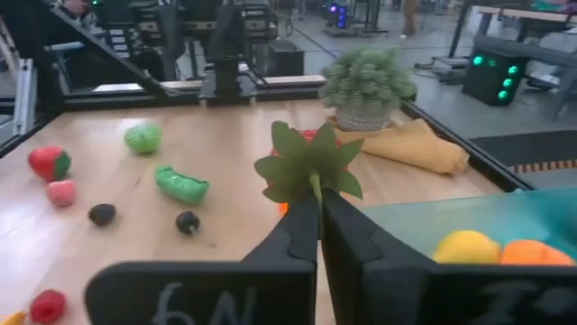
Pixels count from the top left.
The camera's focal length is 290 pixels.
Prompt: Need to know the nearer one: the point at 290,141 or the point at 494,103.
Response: The nearer one is the point at 290,141.

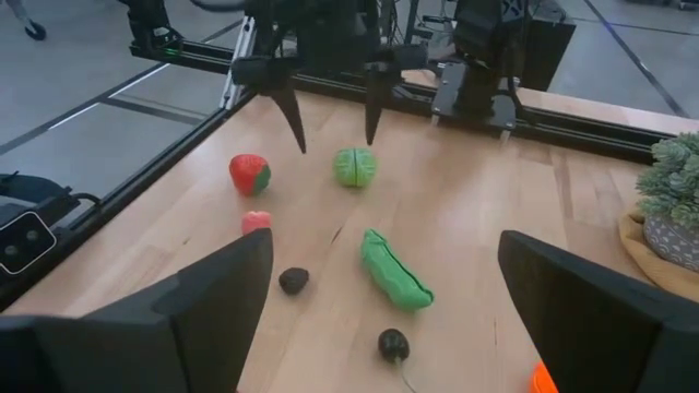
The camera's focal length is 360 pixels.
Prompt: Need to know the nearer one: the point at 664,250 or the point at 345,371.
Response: The nearer one is the point at 345,371.

